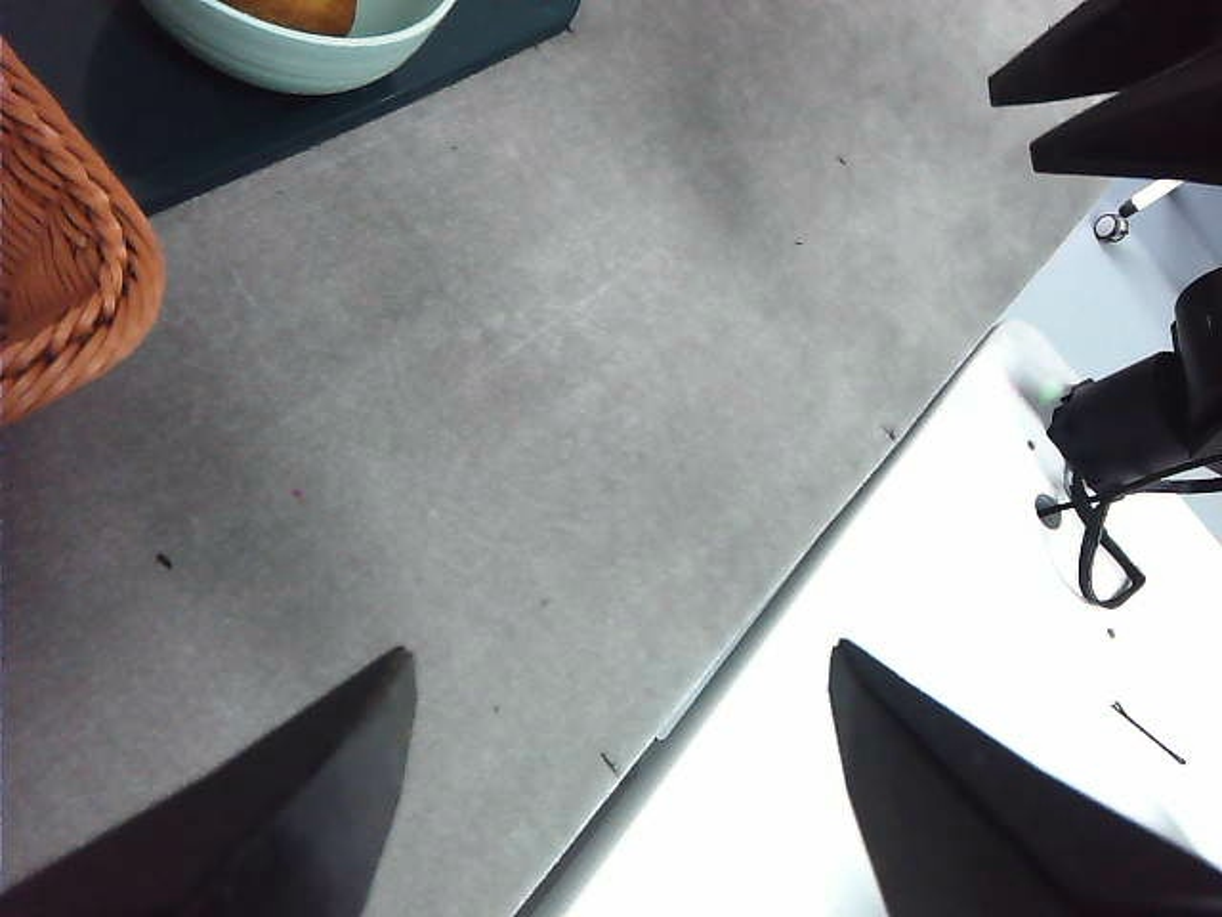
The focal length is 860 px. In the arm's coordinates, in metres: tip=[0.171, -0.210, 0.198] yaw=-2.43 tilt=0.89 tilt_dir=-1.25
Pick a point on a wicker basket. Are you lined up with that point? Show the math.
Wicker basket: at (83, 268)
Spot straight below the gripper: (384, 783)
Offset right in the image ~ -0.102 m
Offset up in the image ~ 0.114 m
Image right, in the arm's axes = (cos(yaw), sin(yaw)) = (cos(-2.43), sin(-2.43)) = (-0.757, -0.653)
Image up, in the arm's axes = (-sin(yaw), cos(yaw)) = (0.653, -0.757)
Move = offset right * image right + offset up * image up = -0.102 * (-0.757, -0.653) + 0.114 * (0.653, -0.757) = (0.152, -0.020) m
Goal = tip + move = (0.171, -0.210) + (0.152, -0.020) = (0.323, -0.230) m
Length of the move = sqrt(0.152**2 + (-0.020)**2) = 0.153 m
Lined up (within 0.02 m)? 0.153 >= 0.02, so no
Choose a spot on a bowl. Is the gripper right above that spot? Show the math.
Bowl: at (270, 56)
Spot straight below the gripper: (384, 783)
Offset right in the image ~ -0.072 m
Offset up in the image ~ 0.217 m
Image right, in the arm's axes = (cos(yaw), sin(yaw)) = (cos(-2.43), sin(-2.43)) = (-0.757, -0.653)
Image up, in the arm's axes = (-sin(yaw), cos(yaw)) = (0.653, -0.757)
Move = offset right * image right + offset up * image up = -0.072 * (-0.757, -0.653) + 0.217 * (0.653, -0.757) = (0.196, -0.117) m
Goal = tip + move = (0.171, -0.210) + (0.196, -0.117) = (0.367, -0.327) m
Length of the move = sqrt(0.196**2 + (-0.117)**2) = 0.228 m
Lined up (within 0.02 m)? 0.228 >= 0.02, so no
